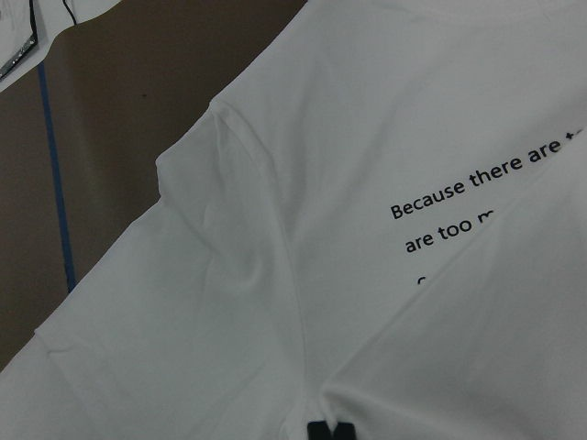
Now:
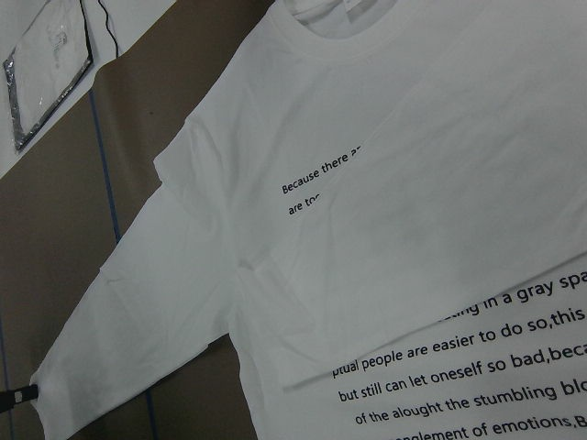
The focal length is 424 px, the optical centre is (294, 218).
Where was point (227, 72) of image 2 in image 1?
[285, 37]
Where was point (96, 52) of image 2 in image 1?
[43, 31]
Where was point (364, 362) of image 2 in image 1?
out of view
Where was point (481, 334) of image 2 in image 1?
out of view
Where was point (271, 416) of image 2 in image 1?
out of view
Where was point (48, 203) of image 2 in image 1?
out of view
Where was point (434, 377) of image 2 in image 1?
out of view
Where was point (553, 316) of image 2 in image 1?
out of view
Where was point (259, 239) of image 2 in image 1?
[347, 292]
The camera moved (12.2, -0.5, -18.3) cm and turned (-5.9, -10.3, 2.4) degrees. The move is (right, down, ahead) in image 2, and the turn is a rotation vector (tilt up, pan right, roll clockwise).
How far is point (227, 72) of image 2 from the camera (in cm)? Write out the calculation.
Same point in image 1: (285, 37)
Lens distortion: small
Corrected for the turn = (285, 37) rotated by (5.9, 10.3, -2.4) degrees = (354, -21)
Shift in x = 354 - 227 = 127 px
Pixels from centre = 354 - 294 = 60 px
Depth = (focal length · move right - pixels from centre · move ahead) / shift = (424 · 12.2 - 60 · (-18.3)) / 127 = (5172.8 - (-1098)) / 127 = 6270.8 / 127 = 49.4 cm
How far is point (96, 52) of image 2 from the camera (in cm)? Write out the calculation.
Same point in image 1: (43, 31)
Lens distortion: small
Corrected for the turn = (43, 31) rotated by (5.9, 10.3, -2.4) degrees = (120, 4)
Shift in y = 4 - 52 = -48 px
Pixels from centre = 4 - 218 = -214 px
Depth = (focal length · move down - pixels from centre · move ahead) / shift = (424 · (-0.5) - (-214) · (-18.3)) / (-48) = (-212 - 3916.2) / (-48) = -4128.2 / (-48) = 86.0 cm
